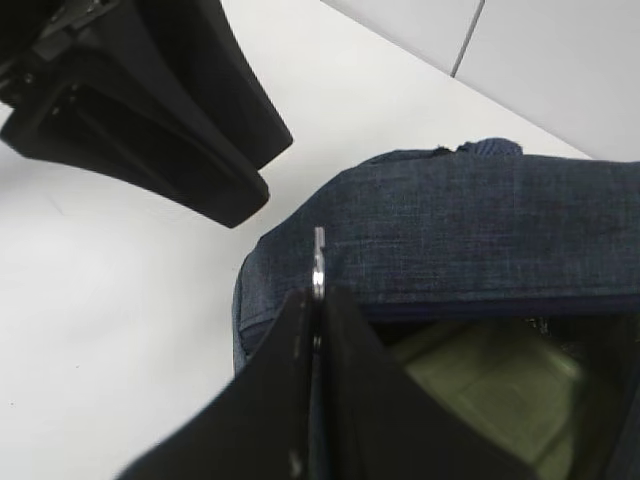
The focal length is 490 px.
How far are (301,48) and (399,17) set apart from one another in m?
0.129

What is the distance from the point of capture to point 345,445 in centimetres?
6.4

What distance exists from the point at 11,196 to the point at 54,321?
0.132 metres

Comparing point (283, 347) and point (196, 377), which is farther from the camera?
point (196, 377)

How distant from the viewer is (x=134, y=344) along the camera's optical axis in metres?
0.324

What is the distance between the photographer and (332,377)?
0.280 ft

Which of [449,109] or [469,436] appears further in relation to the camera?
[449,109]

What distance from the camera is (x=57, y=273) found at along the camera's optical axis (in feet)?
1.164

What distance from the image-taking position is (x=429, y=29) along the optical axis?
594mm

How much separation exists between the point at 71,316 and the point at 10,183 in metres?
0.150

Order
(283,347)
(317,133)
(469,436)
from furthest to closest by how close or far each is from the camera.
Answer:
(317,133) > (283,347) > (469,436)

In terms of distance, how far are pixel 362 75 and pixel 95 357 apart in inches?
16.38

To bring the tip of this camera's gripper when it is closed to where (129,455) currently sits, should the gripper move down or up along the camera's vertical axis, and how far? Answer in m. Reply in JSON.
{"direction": "down", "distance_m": 0.106}

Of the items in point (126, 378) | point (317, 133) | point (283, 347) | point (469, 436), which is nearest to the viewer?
point (469, 436)

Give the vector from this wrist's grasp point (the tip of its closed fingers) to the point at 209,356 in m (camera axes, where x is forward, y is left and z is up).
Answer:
(0.201, 0.073, -0.063)

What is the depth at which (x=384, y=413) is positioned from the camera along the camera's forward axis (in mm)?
70

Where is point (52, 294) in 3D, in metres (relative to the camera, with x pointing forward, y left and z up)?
(0.343, 0.187, -0.050)

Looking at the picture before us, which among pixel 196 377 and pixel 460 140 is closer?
pixel 196 377

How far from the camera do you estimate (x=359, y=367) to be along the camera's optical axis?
0.273 ft

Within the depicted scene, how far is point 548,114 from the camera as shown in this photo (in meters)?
0.547

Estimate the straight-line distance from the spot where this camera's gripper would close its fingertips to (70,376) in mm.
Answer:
251

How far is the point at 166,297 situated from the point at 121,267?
4.5 cm

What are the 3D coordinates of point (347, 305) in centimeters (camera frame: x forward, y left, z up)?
(10.6, -0.5, -1.8)

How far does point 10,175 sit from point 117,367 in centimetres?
21.1

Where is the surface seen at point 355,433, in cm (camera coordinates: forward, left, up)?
(6.5, -0.4, -2.8)

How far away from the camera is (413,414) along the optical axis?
0.229 ft

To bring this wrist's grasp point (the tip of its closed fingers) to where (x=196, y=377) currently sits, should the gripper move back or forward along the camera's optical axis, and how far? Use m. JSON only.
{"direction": "forward", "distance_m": 0.191}
